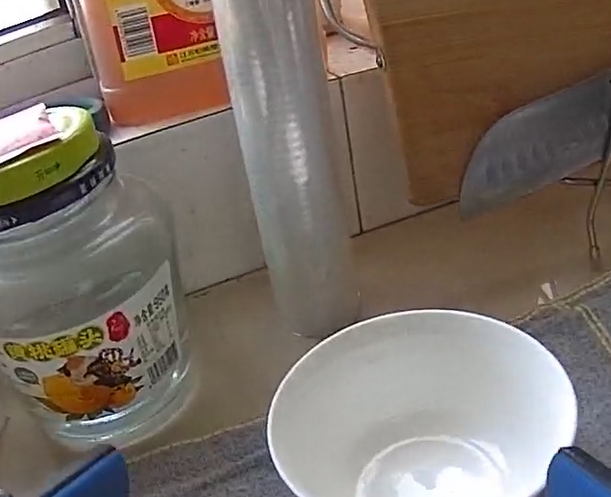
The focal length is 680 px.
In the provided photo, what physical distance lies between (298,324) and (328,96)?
0.405ft

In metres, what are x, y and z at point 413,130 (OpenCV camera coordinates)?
(0.056, -0.061, 0.347)

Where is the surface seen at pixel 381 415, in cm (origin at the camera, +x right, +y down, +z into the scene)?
(3.1, 6.9, 27.6)

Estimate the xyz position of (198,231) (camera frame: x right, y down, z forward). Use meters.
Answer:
(-0.064, -0.011, 0.407)

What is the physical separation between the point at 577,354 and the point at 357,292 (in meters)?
0.125

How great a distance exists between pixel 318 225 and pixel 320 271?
0.085 feet

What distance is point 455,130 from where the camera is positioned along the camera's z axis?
0.351 metres

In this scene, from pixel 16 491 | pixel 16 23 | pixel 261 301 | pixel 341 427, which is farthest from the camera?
pixel 16 23

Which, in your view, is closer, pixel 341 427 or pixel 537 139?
pixel 341 427

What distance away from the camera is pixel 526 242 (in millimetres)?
408

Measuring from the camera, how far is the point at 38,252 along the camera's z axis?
270 mm

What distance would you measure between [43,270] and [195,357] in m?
0.119

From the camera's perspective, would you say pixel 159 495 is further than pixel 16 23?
No

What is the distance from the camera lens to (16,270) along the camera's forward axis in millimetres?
270

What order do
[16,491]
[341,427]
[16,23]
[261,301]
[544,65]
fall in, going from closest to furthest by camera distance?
1. [341,427]
2. [16,491]
3. [544,65]
4. [261,301]
5. [16,23]

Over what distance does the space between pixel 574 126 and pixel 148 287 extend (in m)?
0.245

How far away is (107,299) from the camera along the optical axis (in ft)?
0.922

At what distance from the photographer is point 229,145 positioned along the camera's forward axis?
1.286ft

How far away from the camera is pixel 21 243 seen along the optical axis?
0.878ft

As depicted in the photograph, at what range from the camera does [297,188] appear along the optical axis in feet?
1.072

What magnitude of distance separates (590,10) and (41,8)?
0.369 m

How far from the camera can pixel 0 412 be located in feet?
1.115

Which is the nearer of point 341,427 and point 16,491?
point 341,427
